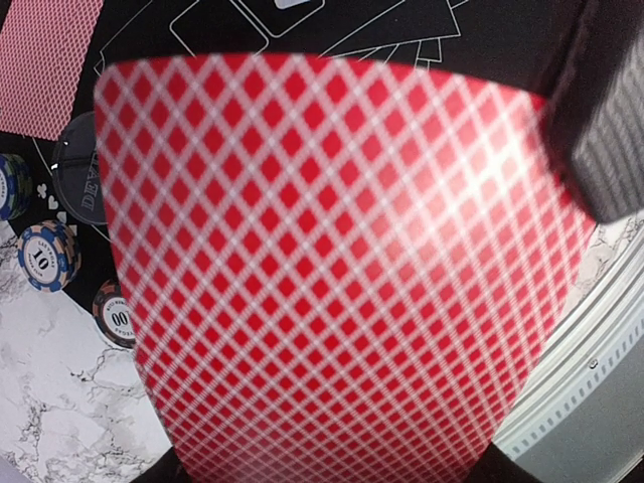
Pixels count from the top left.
Now determine: the spot at pixel x=442, y=286 or the spot at pixel x=57, y=388, which is farther from the camera? Reply in plain English.
Answer: Farther: the spot at pixel x=57, y=388
Find the distance between the spot at pixel x=529, y=29 and the camera. Use inches. Round it. Reply in plain English.
Answer: About 6 in.
Measure how far the spot at pixel x=57, y=388 and the spot at pixel x=125, y=84 are from each other. Use inches. Round it. Reply in plain English.
Answer: They're about 11 in apart.
Please tell me the depth of the spot at pixel x=88, y=448 as seen from the camera. Use inches. Round it. Reply in plain English.
Answer: It's roughly 8 in from the lens.
In three-dimensional space, how far apart are the spot at pixel x=527, y=315 and the spot at pixel x=186, y=126? Use inches. Round it. Reply in plain English.
Answer: Estimated: 2 in.
So how far is the spot at pixel x=88, y=448 from the spot at pixel x=529, y=29? Use inches. Round it. Reply in plain English.
Answer: Best guess: 18 in.
